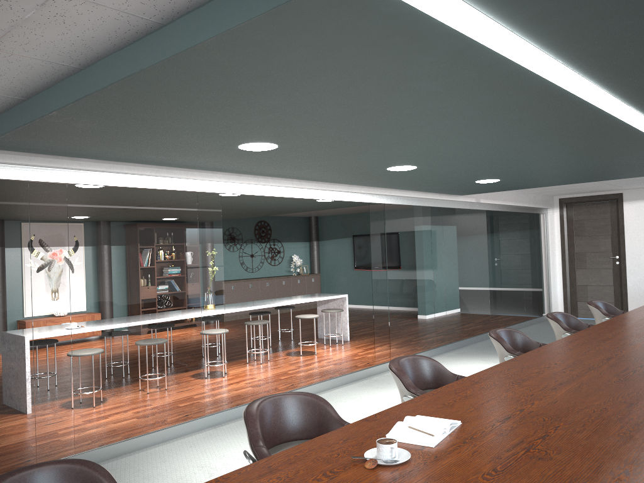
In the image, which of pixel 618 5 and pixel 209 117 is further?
pixel 209 117

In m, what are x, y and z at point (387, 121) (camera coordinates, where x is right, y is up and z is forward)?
(0.34, 0.63, 2.93)

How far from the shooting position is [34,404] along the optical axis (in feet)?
11.4

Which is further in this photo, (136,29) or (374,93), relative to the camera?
(374,93)

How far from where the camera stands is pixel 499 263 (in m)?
8.47

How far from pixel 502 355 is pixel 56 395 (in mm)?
2942

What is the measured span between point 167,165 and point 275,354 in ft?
13.3

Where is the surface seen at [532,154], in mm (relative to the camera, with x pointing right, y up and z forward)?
(1579, 654, 4187)

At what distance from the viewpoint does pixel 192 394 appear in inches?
171

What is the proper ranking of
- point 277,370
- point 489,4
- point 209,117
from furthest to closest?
point 277,370
point 209,117
point 489,4

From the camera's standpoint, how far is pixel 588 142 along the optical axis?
3.77m

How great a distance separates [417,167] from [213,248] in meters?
1.81

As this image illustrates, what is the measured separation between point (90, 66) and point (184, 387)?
108 inches

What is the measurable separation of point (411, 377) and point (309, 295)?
536 cm

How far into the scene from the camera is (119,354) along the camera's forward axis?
12.8ft

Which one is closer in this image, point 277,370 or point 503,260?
point 277,370

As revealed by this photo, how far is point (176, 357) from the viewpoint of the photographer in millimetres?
4247

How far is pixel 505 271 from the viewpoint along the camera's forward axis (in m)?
8.64

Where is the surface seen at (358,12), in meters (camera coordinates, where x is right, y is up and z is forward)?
(0.10, 0.64, 1.57)

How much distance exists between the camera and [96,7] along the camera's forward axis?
1.82 meters

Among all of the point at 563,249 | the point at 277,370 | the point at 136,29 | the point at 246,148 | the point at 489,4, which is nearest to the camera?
the point at 489,4

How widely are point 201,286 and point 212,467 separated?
1417 millimetres

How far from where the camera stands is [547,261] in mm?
9932
